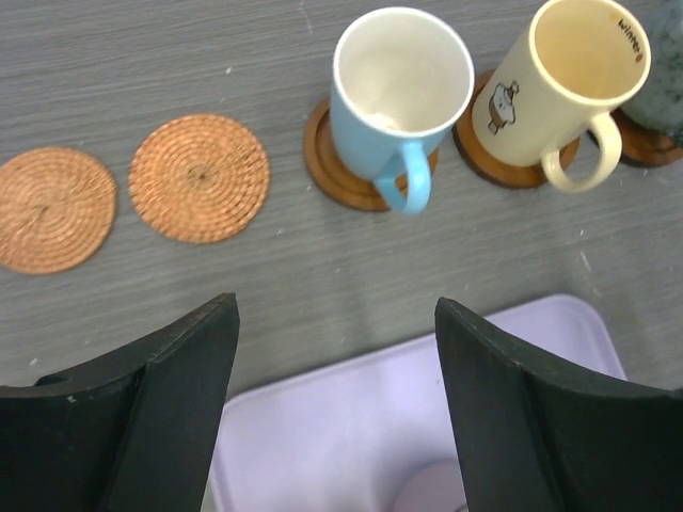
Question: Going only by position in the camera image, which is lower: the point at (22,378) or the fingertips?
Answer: The point at (22,378)

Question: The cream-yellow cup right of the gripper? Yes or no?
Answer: Yes

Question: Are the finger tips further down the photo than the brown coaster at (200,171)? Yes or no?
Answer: Yes

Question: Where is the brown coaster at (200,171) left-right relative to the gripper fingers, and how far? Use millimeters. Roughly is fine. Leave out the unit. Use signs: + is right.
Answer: -108

